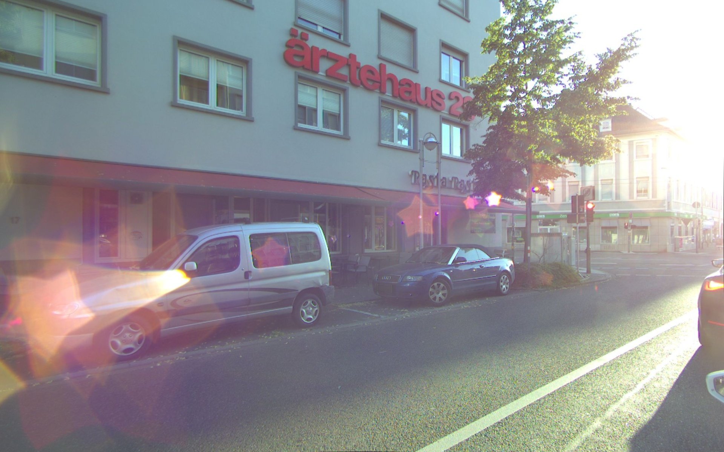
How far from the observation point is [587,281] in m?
12.3

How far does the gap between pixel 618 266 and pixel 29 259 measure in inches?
851

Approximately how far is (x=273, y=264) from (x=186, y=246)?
1.38 m

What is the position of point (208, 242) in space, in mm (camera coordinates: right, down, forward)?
(-2276, 187, 5415)

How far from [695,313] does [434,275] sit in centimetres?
453

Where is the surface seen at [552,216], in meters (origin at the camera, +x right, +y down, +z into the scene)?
(20.28, -1.28, 40.08)

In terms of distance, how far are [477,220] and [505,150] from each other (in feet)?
16.9

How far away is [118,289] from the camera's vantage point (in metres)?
4.61

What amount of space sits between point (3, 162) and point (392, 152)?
10.5 m

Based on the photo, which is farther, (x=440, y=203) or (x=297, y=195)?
(x=440, y=203)

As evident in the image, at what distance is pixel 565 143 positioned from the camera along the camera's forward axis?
1108 centimetres

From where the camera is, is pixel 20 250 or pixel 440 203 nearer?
pixel 20 250

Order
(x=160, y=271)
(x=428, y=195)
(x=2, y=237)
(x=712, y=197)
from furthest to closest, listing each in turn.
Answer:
(x=712, y=197)
(x=428, y=195)
(x=2, y=237)
(x=160, y=271)

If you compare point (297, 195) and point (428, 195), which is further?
point (428, 195)

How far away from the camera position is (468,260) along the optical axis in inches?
358

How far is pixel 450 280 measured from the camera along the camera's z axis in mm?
8615

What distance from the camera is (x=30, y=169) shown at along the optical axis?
6297 mm

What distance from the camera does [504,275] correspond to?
400 inches

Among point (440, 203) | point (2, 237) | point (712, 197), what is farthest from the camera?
point (712, 197)

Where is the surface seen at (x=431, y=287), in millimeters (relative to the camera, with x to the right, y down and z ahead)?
(1511, 1266, 8360)

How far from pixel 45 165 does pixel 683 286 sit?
16.1 meters

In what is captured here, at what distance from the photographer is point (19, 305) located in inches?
294

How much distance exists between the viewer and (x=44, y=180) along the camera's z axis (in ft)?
20.4
